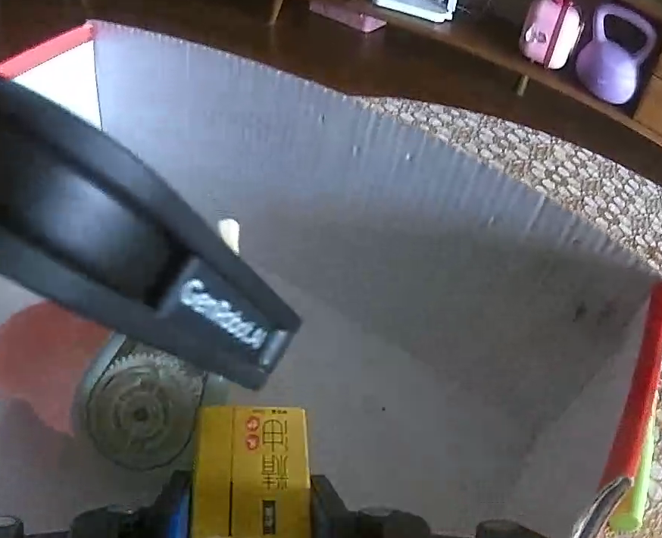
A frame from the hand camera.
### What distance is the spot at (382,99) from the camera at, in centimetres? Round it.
44 cm

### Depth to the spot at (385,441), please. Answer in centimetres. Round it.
23 cm

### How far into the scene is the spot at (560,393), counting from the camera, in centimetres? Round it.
22 cm

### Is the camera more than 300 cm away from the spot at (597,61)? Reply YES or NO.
NO

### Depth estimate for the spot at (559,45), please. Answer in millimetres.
1347 mm

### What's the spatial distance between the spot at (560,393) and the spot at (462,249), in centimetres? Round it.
7 cm

